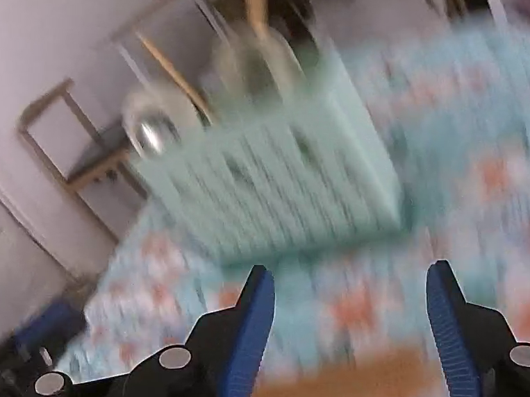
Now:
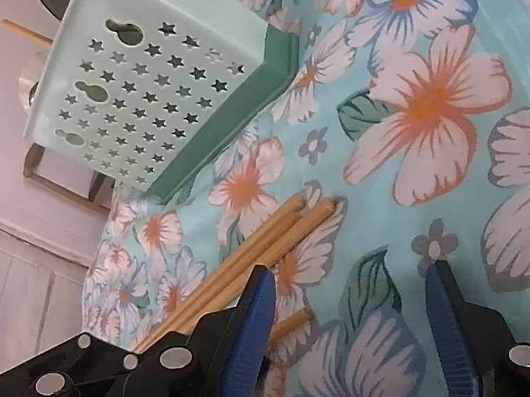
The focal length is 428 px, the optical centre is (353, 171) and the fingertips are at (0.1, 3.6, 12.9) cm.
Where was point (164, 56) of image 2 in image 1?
[321, 175]
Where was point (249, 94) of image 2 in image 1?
[367, 230]
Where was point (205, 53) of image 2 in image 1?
[353, 185]
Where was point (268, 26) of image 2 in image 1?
[396, 176]
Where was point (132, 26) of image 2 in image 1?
[311, 138]
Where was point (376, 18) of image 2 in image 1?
[508, 238]
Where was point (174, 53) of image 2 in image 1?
[327, 172]
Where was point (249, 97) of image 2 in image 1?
[367, 233]
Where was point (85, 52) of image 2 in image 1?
[253, 135]
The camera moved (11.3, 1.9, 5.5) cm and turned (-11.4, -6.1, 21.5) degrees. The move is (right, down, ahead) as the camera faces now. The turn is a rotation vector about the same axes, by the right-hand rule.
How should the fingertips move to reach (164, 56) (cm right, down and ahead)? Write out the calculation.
Match in image 1: (321, 175)
Lens distortion: too large to triangulate
Depth by eye ≈ 22.7 cm
Right of the camera ≈ -11.1 cm
Down from the camera ≈ -6.8 cm
From the fingertips = (right, down, depth) - fingertips = (-11.1, -6.8, 22.7) - (0.1, 3.6, 12.9) = (-11.2, -10.4, 9.8) cm
Would the fingertips close on that exact spot? no
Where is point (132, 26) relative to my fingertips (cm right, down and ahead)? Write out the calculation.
Match in image 1: (311, 138)
Lens distortion: too large to triangulate
Depth by eye ≈ 20.6 cm
Right of the camera ≈ -12.4 cm
Down from the camera ≈ -8.2 cm
From the fingertips = (right, down, depth) - fingertips = (-12.4, -8.2, 20.6) - (0.1, 3.6, 12.9) = (-12.5, -11.8, 7.7) cm
Would the fingertips close on that exact spot? no
